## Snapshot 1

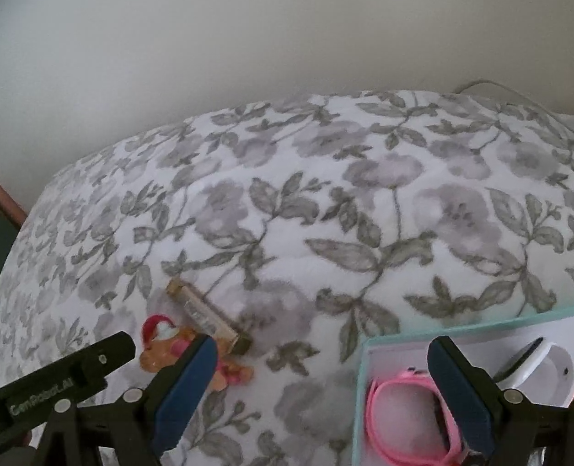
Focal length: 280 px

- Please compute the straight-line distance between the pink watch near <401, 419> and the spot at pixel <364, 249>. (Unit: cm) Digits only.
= 12
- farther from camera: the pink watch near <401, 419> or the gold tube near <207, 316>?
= gold tube
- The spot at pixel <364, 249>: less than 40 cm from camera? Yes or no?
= Yes.
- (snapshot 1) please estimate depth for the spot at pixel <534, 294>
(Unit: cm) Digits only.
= 14
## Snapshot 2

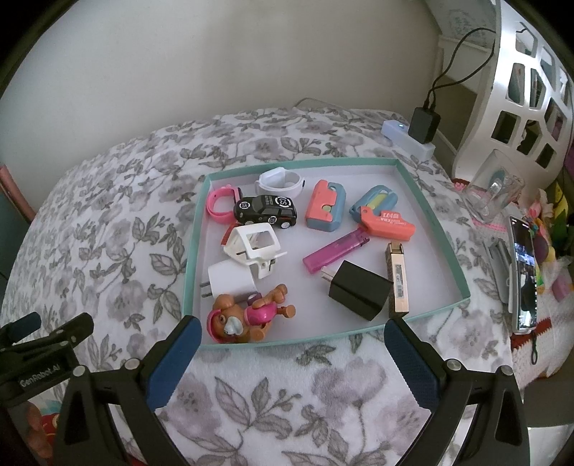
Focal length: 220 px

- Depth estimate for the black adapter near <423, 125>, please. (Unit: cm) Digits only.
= 30
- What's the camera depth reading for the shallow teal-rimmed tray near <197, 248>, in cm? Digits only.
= 23
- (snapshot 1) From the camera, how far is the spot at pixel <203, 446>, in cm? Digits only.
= 15
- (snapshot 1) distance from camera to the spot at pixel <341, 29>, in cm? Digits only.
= 29
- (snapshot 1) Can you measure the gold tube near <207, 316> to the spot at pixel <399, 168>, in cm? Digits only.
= 20
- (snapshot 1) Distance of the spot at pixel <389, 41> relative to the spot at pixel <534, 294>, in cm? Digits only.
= 33
